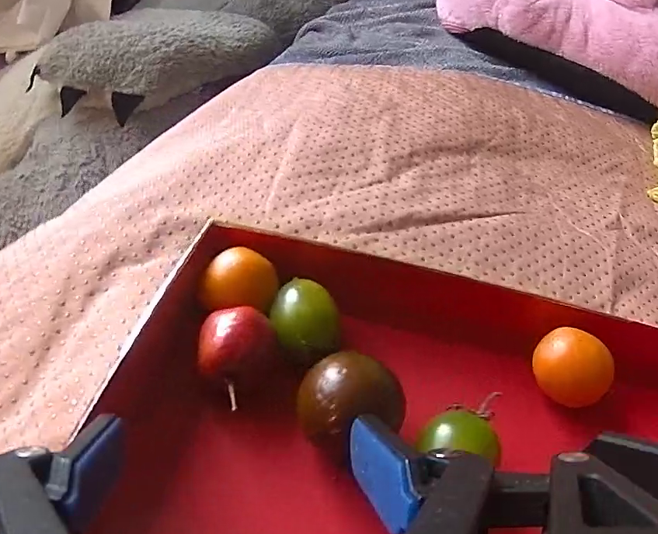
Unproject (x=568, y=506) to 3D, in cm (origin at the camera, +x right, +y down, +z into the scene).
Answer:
(3.9, 3.6, 7.9)

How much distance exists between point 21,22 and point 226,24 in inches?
14.52

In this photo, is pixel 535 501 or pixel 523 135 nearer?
pixel 535 501

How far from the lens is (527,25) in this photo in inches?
18.91

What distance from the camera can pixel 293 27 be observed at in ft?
3.377

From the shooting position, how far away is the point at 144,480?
17.4 centimetres

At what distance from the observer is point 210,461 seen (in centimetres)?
18.6

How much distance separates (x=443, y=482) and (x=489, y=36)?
1.707 feet

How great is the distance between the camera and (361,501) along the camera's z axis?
0.185 meters

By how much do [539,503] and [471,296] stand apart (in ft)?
0.483

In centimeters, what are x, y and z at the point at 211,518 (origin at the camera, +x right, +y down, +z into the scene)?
(-3.6, 8.1, 17.0)

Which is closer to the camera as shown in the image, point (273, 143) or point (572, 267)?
point (572, 267)

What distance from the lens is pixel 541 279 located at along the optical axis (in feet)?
0.967

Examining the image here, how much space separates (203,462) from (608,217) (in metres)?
0.292

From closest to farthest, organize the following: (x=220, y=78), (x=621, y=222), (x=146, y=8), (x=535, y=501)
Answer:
(x=535, y=501) → (x=621, y=222) → (x=220, y=78) → (x=146, y=8)

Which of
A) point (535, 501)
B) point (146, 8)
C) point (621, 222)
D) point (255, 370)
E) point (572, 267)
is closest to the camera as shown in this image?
point (535, 501)

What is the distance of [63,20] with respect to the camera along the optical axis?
36.18 inches

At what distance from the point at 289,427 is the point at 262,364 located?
0.083ft

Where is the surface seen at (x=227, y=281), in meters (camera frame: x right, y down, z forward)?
(-0.039, 0.005, 0.222)

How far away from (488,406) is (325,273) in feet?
0.287

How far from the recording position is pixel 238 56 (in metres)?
0.779

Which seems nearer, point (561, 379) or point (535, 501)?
point (535, 501)

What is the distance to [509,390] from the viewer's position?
232 millimetres
